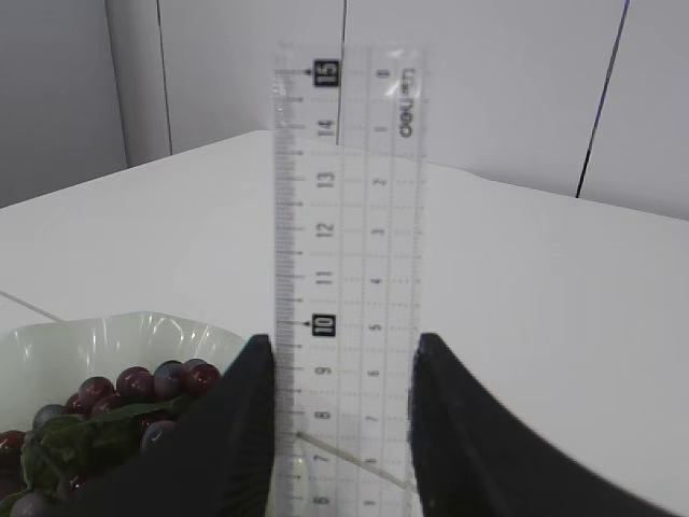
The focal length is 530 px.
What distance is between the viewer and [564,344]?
0.434m

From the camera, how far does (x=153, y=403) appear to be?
0.283 meters

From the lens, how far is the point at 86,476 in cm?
23.3

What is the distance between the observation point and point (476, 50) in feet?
2.480

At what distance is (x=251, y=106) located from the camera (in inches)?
40.30

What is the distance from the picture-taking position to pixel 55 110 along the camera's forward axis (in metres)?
1.110

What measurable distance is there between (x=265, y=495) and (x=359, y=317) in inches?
1.49

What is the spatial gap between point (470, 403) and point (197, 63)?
1.096m

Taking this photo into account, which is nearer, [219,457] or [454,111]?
[219,457]

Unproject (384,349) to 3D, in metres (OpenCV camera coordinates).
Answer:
(0.008, 0.023, 0.109)

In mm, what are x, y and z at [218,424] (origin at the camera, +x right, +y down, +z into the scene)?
(-20, 29, 82)

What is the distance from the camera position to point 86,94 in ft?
3.820

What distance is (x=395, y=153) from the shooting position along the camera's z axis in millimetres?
103

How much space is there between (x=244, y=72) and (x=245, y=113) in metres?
0.078

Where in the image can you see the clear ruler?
(347,270)

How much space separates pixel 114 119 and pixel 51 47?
0.701 ft

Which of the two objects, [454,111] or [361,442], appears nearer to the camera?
[361,442]
